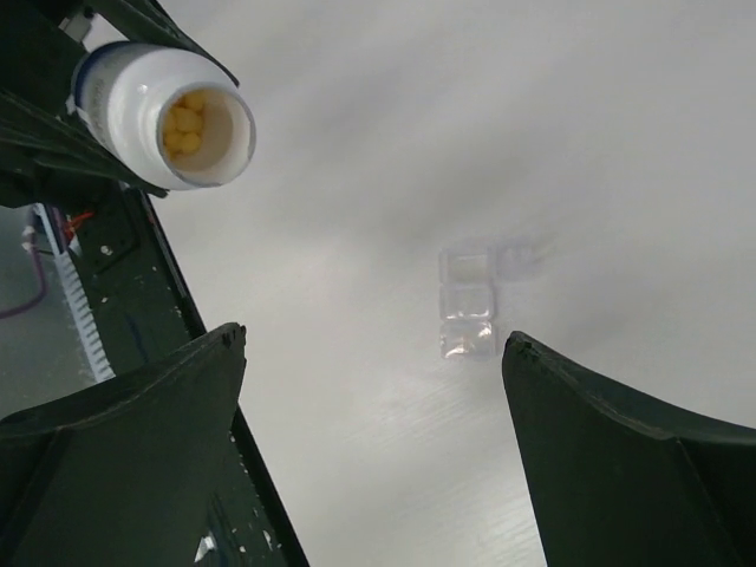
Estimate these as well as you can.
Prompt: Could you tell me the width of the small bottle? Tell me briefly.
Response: About 4.8 cm across.

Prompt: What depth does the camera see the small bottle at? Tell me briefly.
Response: 15.1 cm or so.

